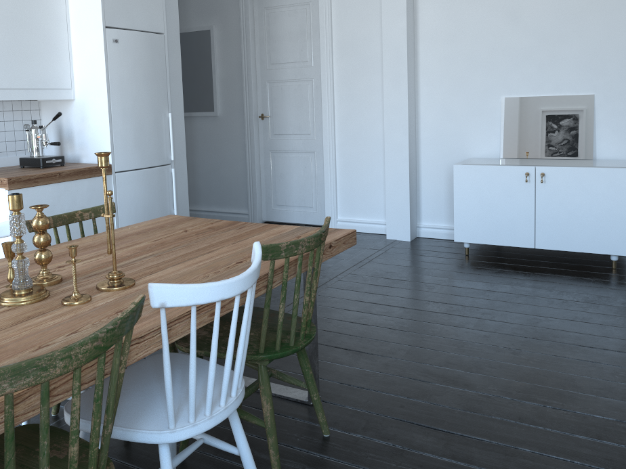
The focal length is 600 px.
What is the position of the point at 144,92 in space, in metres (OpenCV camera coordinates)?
(-1.22, -1.03, 4.21)

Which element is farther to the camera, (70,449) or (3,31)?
(3,31)

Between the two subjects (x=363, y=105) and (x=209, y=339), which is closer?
(x=209, y=339)

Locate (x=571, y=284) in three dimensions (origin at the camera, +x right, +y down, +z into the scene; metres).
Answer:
(1.70, 0.32, 4.03)

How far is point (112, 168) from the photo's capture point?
406 cm

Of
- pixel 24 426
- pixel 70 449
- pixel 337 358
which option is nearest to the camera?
pixel 70 449

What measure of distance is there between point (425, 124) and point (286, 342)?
3.61 metres

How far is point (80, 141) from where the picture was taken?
4156mm

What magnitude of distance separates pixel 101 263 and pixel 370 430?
119 centimetres

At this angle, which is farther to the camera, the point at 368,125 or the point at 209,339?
the point at 368,125

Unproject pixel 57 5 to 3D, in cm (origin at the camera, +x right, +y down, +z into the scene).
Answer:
(-174, -155, 388)

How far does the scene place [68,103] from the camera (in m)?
4.14

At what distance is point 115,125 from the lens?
13.2 ft

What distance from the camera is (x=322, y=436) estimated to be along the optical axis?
7.70 feet

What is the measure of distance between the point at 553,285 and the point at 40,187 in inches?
130

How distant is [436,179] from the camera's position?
17.4 feet

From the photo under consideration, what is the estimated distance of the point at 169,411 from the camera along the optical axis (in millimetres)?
1542

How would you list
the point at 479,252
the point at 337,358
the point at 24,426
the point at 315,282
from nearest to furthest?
the point at 24,426
the point at 315,282
the point at 337,358
the point at 479,252

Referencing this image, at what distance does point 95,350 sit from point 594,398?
2.13 m

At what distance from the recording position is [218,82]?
621cm

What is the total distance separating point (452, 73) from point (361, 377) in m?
3.16

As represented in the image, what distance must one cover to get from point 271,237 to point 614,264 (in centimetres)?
300

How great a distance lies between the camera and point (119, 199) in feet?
13.6
